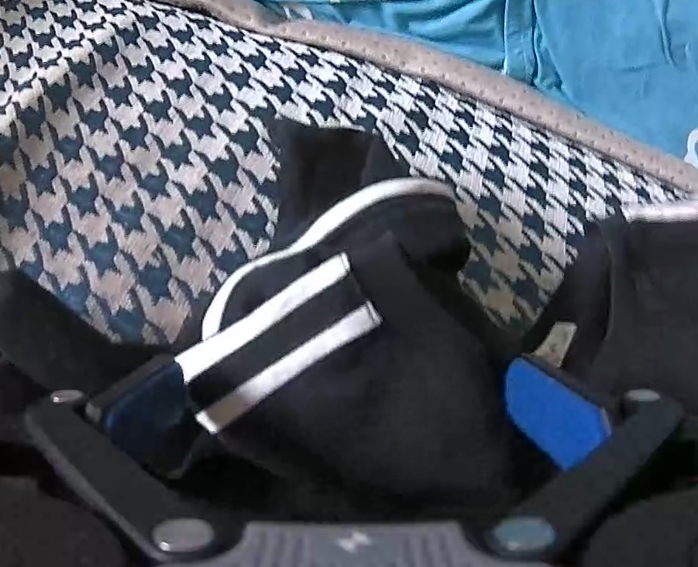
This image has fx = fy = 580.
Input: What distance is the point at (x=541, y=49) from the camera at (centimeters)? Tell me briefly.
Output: From the viewpoint of this photo, the point at (x=541, y=49) is 33.7 cm away.
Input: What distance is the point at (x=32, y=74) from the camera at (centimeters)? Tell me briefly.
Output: From the viewpoint of this photo, the point at (x=32, y=74) is 25.9 cm away.
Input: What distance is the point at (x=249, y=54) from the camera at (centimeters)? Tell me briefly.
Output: From the viewpoint of this photo, the point at (x=249, y=54) is 31.1 cm away.
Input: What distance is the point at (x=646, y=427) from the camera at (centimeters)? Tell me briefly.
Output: From the viewpoint of this photo, the point at (x=646, y=427) is 8.3 cm away.
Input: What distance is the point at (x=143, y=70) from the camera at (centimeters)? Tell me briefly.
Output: From the viewpoint of this photo, the point at (x=143, y=70) is 28.2 cm away.
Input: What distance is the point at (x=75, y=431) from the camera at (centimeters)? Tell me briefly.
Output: From the viewpoint of this photo, the point at (x=75, y=431) is 8.3 cm away.
